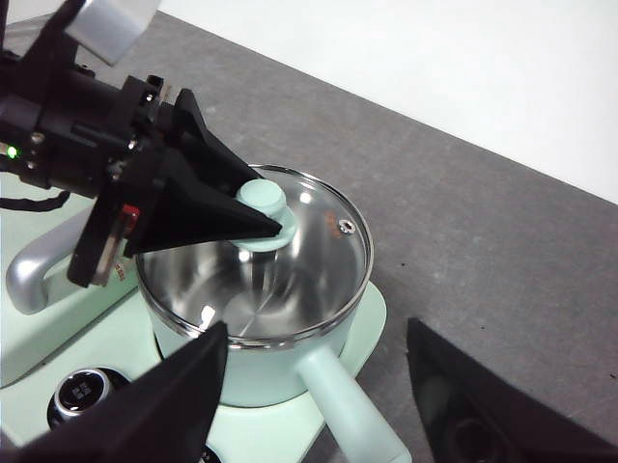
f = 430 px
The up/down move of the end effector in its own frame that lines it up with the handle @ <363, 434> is five inches down.
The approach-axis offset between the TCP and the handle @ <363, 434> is three inches.
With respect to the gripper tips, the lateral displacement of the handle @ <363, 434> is one inch right.
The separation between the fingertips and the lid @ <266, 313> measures eight inches.
